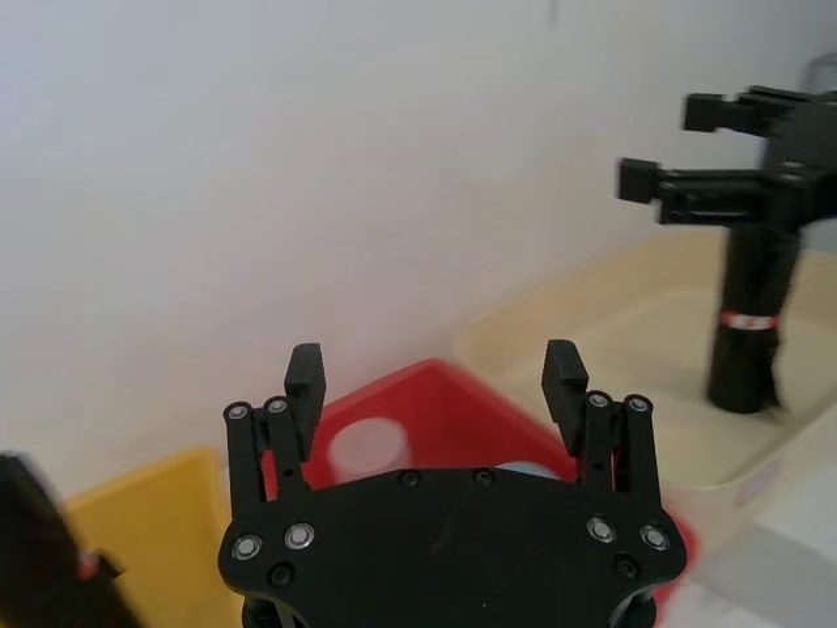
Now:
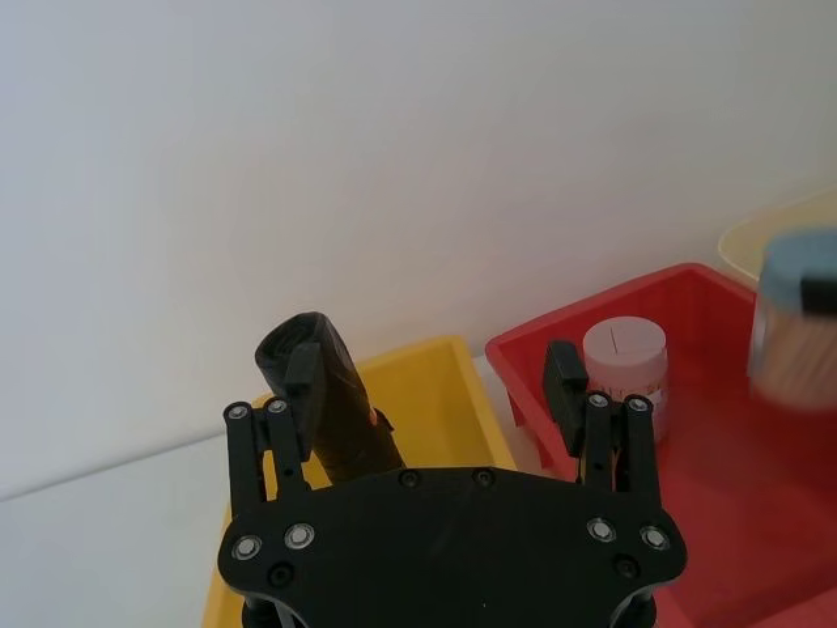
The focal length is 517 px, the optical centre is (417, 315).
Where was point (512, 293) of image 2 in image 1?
[269, 394]
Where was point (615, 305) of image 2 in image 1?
[367, 403]
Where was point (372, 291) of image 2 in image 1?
[104, 403]
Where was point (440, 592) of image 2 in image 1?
on the gripper
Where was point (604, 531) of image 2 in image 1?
on the gripper
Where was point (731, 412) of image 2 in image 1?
hidden
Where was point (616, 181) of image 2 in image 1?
[366, 284]
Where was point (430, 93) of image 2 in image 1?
[170, 197]
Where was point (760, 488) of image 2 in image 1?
hidden
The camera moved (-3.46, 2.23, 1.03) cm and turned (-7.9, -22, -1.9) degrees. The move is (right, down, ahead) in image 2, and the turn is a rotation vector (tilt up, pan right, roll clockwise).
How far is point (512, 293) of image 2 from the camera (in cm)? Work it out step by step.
Match in image 1: (269, 394)
Lens distortion: small
Corrected for the turn = (269, 394) rotated by (7.9, 22, 1.9) degrees = (471, 318)
Disparity in x = 471 − 512 = -41 px
Pixels from centre = 471 − 417 = 54 px
Depth = (focal length × move right − pixels from centre × move ahead) ÷ disparity = (517 × (-3.46) − 54 × 1.03) ÷ (-41) = (-1788.82 − 55.62) ÷ (-41) = -1844.44 ÷ (-41) = 45.0 cm
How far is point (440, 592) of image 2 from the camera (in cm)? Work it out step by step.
Match in image 1: it moves with the camera, so can't triangulate
Depth by eye ≈ 9.3 cm
